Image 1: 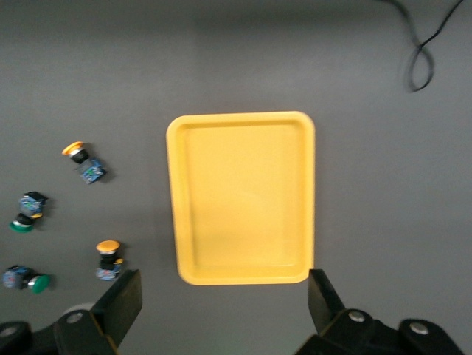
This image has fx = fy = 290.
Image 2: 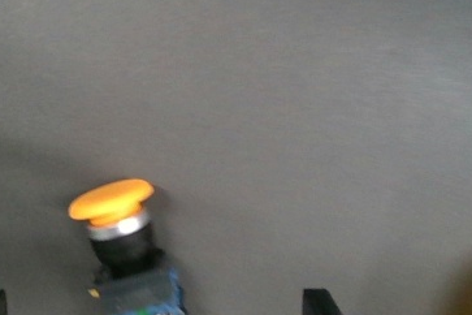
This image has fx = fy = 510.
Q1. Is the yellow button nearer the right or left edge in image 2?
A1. Left.

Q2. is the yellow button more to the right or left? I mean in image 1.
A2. Left.

